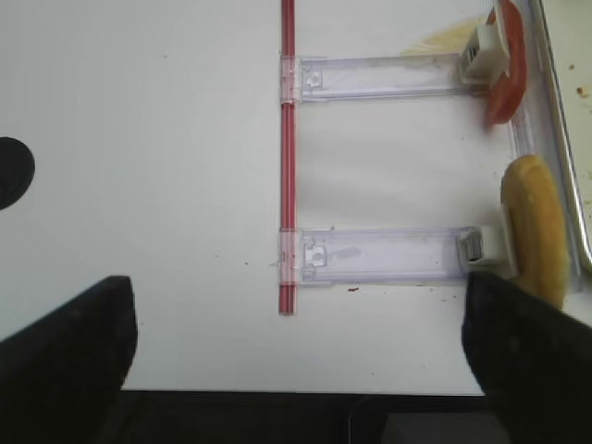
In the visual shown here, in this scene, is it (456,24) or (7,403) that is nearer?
(7,403)

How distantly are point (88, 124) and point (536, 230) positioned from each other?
1.042 ft

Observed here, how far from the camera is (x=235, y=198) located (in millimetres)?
329

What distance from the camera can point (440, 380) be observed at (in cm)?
28.5

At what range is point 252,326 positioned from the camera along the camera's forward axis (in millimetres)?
303

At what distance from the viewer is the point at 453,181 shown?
31.9 cm

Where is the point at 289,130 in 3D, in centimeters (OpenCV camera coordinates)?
(-0.6, -5.3, 34.0)

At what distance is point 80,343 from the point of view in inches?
3.68

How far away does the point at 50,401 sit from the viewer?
0.271 feet

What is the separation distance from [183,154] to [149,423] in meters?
0.18

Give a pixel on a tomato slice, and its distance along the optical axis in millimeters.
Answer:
(508,65), 292 millimeters

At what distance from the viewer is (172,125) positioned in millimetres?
349

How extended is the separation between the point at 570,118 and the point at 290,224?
212 millimetres

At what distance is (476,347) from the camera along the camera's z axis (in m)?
0.11

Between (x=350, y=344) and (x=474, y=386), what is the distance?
79 millimetres

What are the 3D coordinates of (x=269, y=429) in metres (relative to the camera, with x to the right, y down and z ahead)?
(-0.017, 0.143, 0.284)

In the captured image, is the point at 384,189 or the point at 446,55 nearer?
the point at 384,189

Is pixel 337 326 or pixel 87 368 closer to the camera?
pixel 87 368
